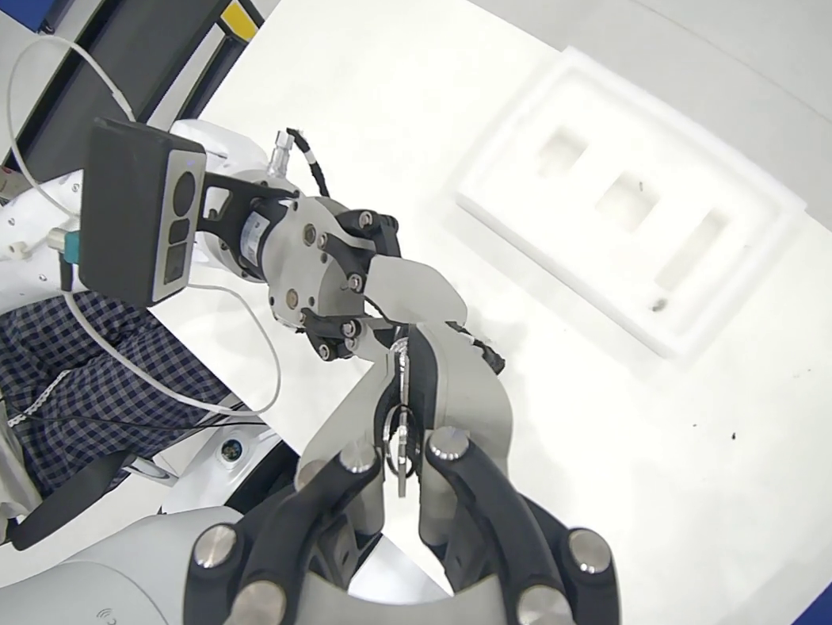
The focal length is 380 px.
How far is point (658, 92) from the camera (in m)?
1.017
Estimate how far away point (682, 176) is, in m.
0.395
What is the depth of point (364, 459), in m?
0.084
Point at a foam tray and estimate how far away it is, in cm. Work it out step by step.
Pixel: (627, 209)
Opposite edges: (509, 111), (749, 291)
Size in pixels = √((749 − 509)² + (291 − 111)²) = 300 px
True size ≈ 33.9 cm
Depth = focal length × true size / size in pixels = 380 × 33.9 / 300 = 42.9 cm
